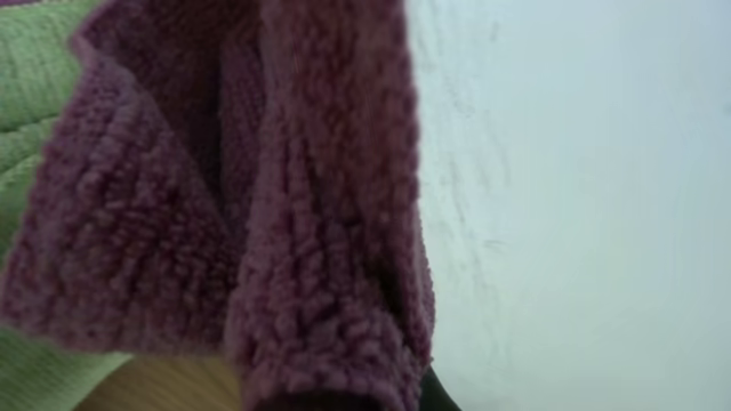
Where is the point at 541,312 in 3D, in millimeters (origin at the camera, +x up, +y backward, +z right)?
(-102, -355, 167)

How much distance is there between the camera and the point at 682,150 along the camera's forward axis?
19.2 centimetres

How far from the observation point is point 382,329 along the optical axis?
0.207ft

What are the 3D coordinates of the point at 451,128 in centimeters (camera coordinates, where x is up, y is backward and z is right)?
(5.1, -24.6, 5.5)

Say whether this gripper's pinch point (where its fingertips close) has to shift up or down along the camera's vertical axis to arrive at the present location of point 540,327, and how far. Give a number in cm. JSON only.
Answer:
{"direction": "down", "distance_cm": 8.9}

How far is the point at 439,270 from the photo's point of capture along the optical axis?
374 millimetres

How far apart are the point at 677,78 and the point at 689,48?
0.045 ft

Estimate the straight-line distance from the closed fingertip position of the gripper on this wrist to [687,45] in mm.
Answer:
187

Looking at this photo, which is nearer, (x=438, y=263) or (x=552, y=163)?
(x=552, y=163)

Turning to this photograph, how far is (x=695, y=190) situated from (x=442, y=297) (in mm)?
255

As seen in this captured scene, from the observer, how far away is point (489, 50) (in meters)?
0.200

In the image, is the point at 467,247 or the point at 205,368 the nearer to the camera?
the point at 205,368

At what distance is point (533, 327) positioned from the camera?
0.380 m

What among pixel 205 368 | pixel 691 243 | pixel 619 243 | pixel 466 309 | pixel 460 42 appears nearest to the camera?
pixel 460 42

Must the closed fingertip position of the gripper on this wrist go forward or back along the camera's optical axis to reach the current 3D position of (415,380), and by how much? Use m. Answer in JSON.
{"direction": "back", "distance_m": 0.032}

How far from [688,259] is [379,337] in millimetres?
271

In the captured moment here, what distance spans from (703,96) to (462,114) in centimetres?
11.6

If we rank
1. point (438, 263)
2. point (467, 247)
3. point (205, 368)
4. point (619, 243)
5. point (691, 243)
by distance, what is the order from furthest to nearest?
point (438, 263) → point (467, 247) → point (205, 368) → point (619, 243) → point (691, 243)

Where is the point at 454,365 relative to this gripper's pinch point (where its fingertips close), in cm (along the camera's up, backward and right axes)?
(-20.7, -46.1, 13.0)

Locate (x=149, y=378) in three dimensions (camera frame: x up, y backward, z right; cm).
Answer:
(-11.8, -25.1, -15.0)

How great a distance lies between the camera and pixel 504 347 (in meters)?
0.440

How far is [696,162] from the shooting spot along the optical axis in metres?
0.193

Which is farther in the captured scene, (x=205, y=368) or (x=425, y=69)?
(x=205, y=368)

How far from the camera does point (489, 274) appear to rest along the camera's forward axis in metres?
0.344

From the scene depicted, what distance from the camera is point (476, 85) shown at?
216mm

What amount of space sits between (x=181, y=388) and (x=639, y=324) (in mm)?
369

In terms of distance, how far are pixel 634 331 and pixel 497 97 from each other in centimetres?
25.0
